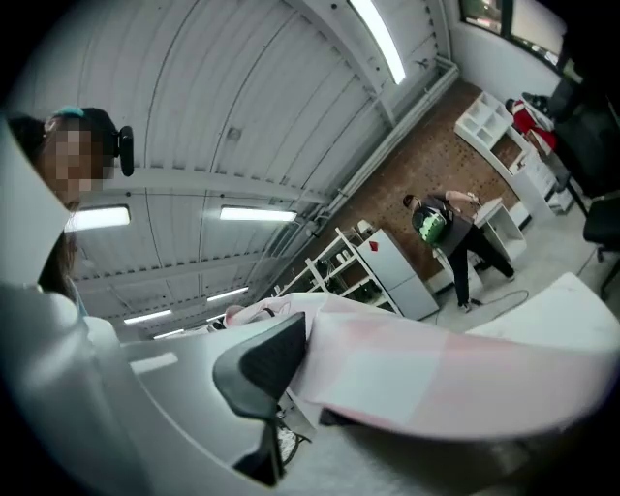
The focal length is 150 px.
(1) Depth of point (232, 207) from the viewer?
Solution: ~5.0 feet
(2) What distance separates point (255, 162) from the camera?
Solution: ~5.2 feet
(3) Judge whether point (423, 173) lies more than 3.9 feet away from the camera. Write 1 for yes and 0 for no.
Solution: 1
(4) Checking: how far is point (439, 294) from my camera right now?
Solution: ~6.3 feet
